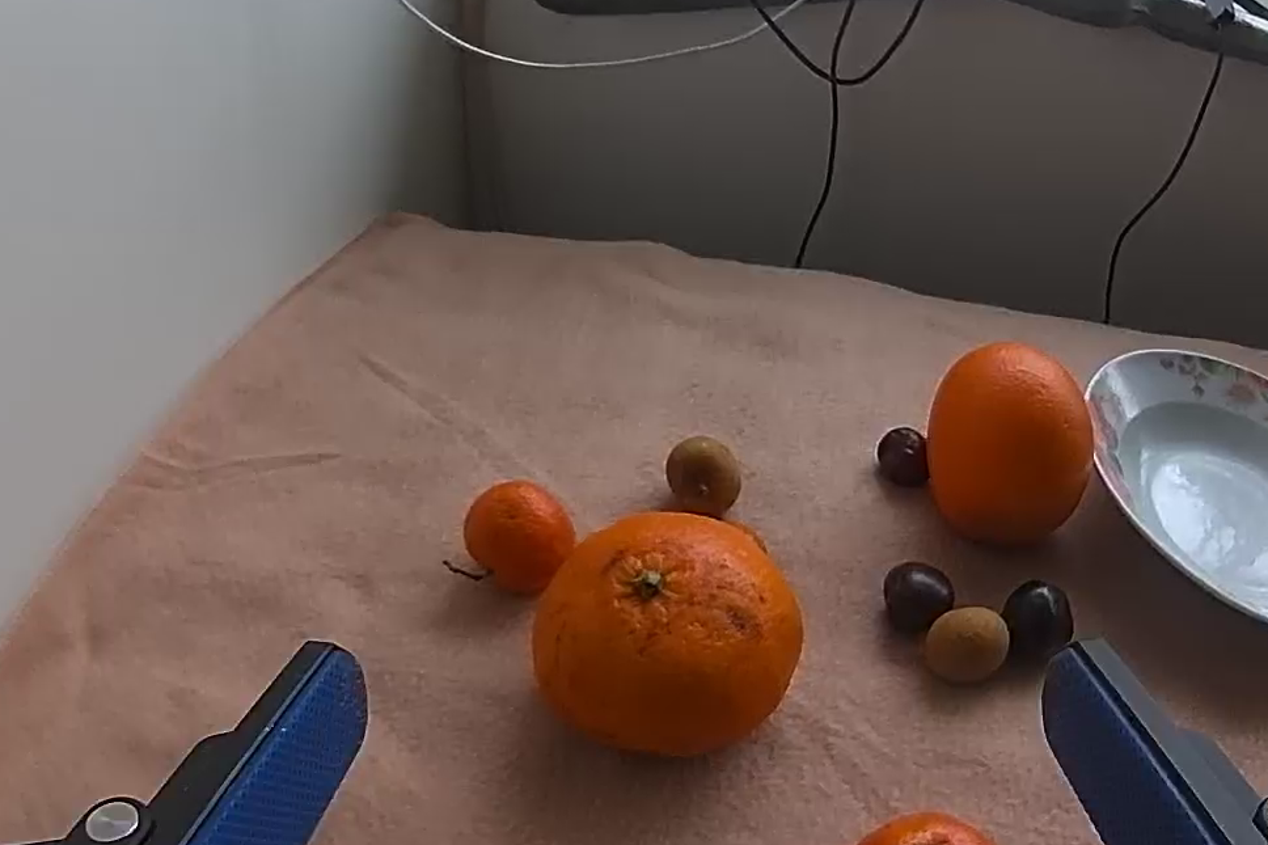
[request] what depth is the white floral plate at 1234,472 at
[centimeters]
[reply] 32.7 centimeters.
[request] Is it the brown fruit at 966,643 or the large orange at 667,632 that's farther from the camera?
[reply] The brown fruit.
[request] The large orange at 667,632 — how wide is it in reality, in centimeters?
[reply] 7.1 centimeters.
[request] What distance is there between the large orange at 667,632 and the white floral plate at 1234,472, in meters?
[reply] 0.296 meters.
